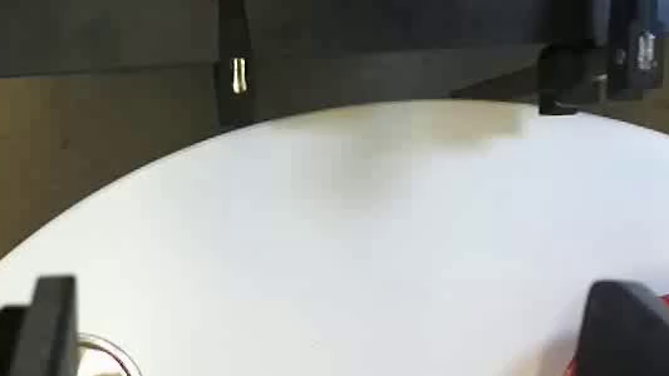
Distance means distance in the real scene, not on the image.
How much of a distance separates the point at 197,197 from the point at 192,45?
132 millimetres

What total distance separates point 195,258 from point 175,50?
164 mm

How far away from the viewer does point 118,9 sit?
527 millimetres

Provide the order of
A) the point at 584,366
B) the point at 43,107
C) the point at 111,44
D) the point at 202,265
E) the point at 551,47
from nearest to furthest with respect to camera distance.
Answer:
1. the point at 584,366
2. the point at 111,44
3. the point at 551,47
4. the point at 202,265
5. the point at 43,107

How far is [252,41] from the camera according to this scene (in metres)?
0.54

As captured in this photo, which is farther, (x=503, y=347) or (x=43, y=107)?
(x=43, y=107)

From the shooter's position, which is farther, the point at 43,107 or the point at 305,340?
the point at 43,107

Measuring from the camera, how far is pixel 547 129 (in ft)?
2.13

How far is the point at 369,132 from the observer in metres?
0.64

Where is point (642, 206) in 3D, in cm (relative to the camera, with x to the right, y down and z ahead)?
(19.7, 1.3, 65.9)

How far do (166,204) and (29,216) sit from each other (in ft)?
3.13

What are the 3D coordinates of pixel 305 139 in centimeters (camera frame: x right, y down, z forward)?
(-2.1, -3.3, 63.5)

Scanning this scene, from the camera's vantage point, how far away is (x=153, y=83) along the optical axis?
150.4 cm

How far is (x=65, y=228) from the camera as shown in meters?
0.62

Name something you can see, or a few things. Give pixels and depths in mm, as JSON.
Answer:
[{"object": "white table", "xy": [402, 258], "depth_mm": 645}]

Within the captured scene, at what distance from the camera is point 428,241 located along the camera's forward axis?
646 millimetres

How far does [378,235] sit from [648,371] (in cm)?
49.4

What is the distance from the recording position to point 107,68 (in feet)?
1.73
